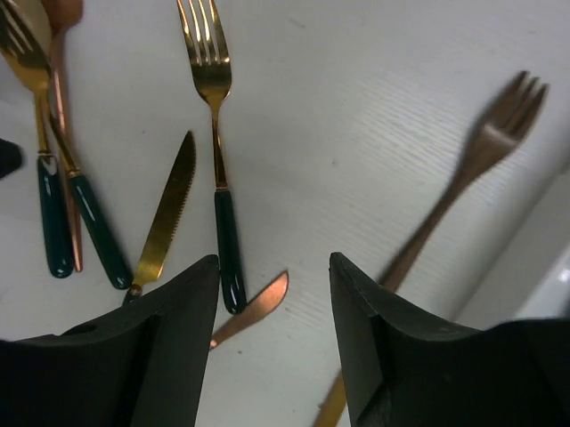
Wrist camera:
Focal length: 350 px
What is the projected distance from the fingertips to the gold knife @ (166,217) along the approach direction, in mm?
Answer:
66 mm
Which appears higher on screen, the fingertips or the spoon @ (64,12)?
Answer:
the spoon @ (64,12)
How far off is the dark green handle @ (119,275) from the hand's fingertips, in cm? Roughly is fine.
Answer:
14 cm
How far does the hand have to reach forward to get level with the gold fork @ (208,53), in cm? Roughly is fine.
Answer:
12 cm
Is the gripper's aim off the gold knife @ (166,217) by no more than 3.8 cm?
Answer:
no
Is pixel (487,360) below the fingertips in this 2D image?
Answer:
yes
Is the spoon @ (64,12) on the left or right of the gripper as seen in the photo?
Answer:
left
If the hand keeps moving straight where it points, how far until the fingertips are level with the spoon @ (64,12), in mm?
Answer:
142 mm
